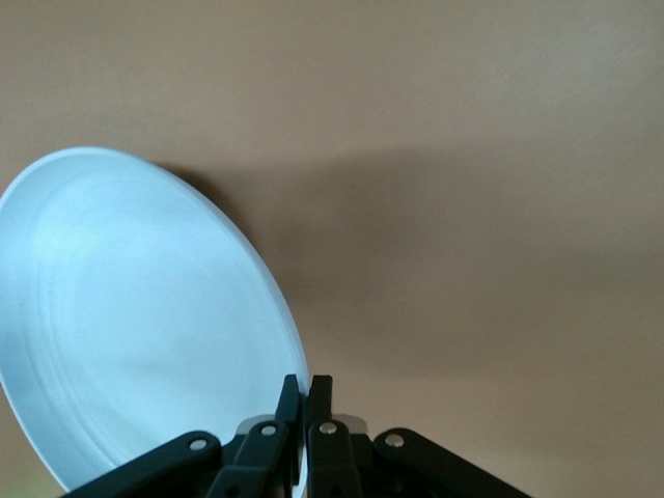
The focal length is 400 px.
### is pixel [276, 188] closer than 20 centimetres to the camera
no

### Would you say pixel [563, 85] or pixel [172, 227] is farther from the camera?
pixel [563, 85]

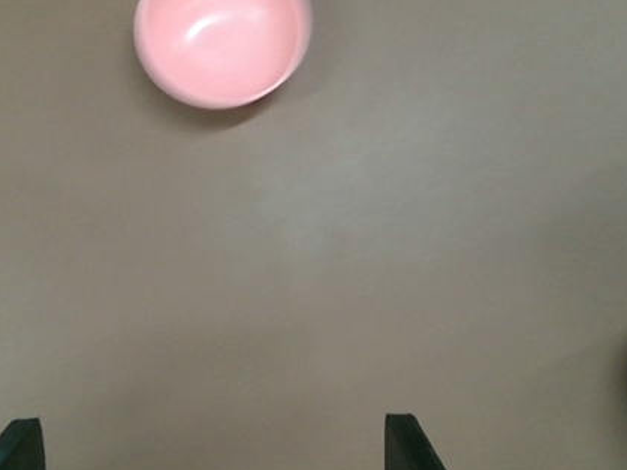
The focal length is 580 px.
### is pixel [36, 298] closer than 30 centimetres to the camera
no

